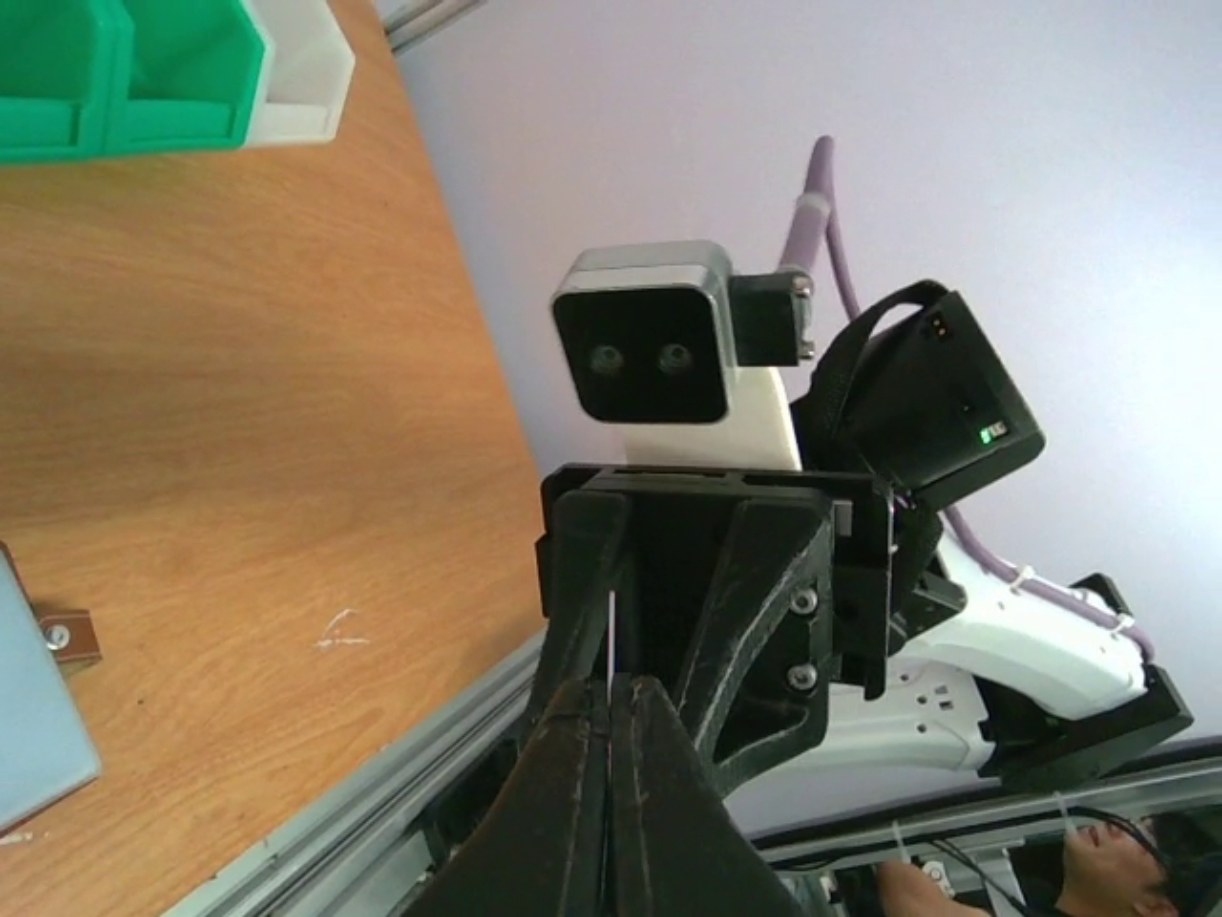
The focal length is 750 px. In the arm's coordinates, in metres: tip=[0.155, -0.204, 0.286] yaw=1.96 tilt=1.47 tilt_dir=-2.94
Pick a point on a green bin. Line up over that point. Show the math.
Green bin: at (58, 42)
Spot straight below the gripper: left of the picture
Offset right in the picture ≈ -0.137 m (measured parallel to the ground, though from here the point appears right of the landing spot)
Offset up in the picture ≈ 0.323 m
Picture right, in the arm's axes = (cos(yaw), sin(yaw)) = (cos(1.96), sin(1.96)) = (-0.379, 0.925)
Picture up, in the arm's axes = (-sin(yaw), cos(yaw)) = (-0.925, -0.379)
Move = offset right · picture right + offset up · picture up = -0.137 · (-0.379, 0.925) + 0.323 · (-0.925, -0.379) = (-0.247, -0.249) m
New position = tip + move = (0.155, -0.204) + (-0.247, -0.249) = (-0.092, -0.453) m
Distance to move = √((-0.247)² + (-0.249)²) = 0.351 m
Lined up to begin with (within 0.02 m)? 0.351 ≥ 0.02, so no
